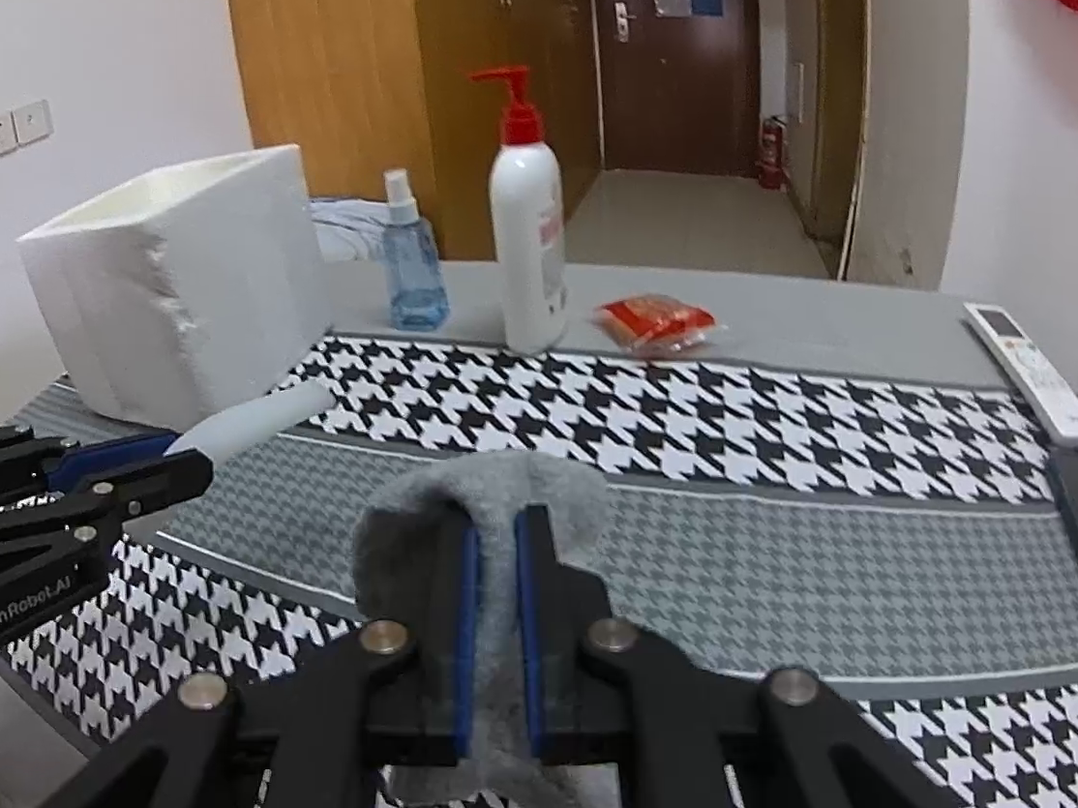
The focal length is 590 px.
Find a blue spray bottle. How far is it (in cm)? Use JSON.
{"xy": [421, 305], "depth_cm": 47.2}
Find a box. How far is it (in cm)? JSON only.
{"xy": [179, 291], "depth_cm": 32.2}
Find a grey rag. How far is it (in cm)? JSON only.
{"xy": [560, 798], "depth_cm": 9.9}
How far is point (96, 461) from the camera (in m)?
0.181
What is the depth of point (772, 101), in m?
3.146
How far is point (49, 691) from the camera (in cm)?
20.1
